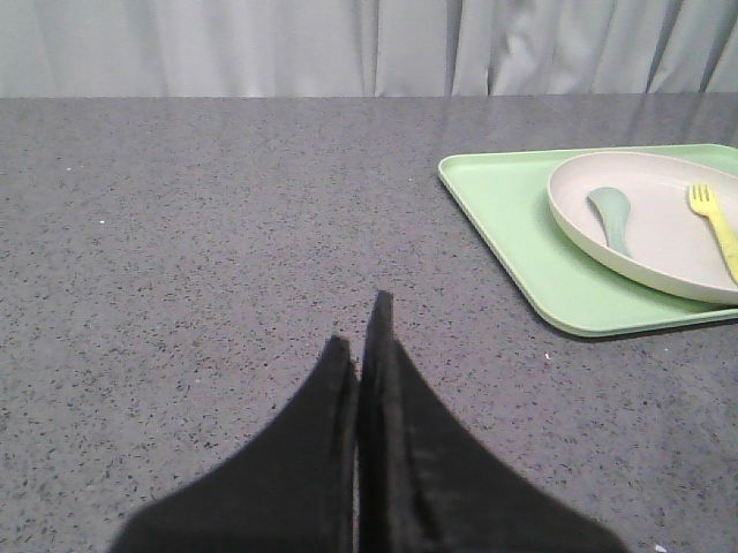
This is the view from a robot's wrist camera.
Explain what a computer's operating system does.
It manages the computer's hardware and lets other programs run on it.

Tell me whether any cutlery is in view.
Yes, there is some cutlery in view.

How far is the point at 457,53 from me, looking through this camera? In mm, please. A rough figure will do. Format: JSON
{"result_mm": 752}

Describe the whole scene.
A speckled grey surface fills most of the view, with a pale panelled or curtain-like backdrop behind it. On the right, a light-green tray holds a pale pinkish plate with a grey-green utensil and a yellow fork on it. Dark gripper fingers reach in from the bottom of the photo.

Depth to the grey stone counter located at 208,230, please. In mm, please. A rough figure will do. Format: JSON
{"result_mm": 468}

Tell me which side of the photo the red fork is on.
The fork is yellow, and it's on the right.

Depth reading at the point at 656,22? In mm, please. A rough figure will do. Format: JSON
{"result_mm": 803}

